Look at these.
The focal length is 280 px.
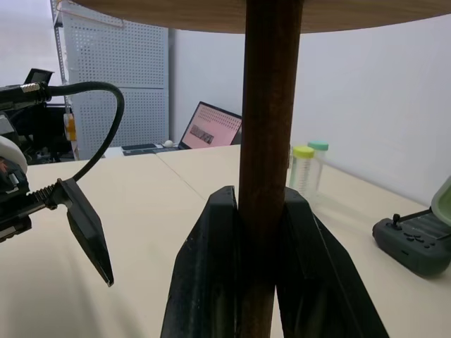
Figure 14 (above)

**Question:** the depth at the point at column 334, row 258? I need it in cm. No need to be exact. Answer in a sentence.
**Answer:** It's roughly 6 cm from the lens.

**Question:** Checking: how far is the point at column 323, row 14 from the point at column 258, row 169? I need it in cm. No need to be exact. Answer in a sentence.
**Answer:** I get 5 cm.

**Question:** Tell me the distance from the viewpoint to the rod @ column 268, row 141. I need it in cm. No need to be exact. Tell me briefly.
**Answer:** Around 7 cm.

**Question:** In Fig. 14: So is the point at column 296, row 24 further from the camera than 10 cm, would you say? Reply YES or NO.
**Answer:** NO

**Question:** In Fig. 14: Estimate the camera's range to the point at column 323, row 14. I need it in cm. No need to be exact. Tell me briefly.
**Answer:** Maybe 8 cm.

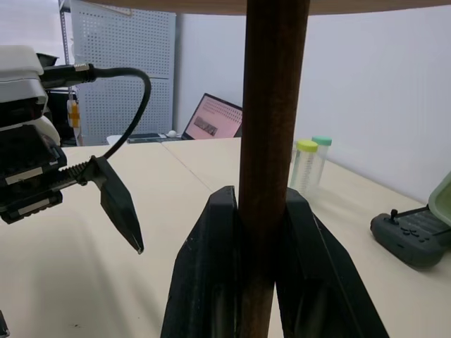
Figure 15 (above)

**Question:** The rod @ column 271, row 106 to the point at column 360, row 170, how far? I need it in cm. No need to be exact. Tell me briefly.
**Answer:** Estimated: 69 cm.

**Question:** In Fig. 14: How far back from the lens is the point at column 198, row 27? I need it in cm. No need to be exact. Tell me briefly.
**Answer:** 11 cm from the camera.

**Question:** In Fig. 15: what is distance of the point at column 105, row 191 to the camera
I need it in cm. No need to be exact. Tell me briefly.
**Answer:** Approximately 18 cm.

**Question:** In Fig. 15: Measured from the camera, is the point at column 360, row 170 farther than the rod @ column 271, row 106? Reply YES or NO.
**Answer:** YES

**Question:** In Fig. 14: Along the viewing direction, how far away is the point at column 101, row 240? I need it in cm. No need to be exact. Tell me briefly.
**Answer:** Looks like 16 cm.

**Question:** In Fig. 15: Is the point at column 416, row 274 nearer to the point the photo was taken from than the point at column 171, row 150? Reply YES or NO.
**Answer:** YES

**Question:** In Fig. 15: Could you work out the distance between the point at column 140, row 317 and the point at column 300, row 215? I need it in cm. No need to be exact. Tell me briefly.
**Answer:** Roughly 23 cm in a straight line.

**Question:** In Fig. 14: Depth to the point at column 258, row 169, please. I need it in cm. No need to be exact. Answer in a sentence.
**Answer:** Its depth is about 7 cm.

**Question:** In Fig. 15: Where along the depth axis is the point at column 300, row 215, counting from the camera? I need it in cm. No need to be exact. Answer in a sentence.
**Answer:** The camera is 7 cm from the point at column 300, row 215.

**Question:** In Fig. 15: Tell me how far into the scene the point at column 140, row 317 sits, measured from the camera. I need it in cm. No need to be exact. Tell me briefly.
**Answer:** 24 cm or so.

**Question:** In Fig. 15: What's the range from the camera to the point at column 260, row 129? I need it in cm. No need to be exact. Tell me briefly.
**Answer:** 6 cm, roughly.

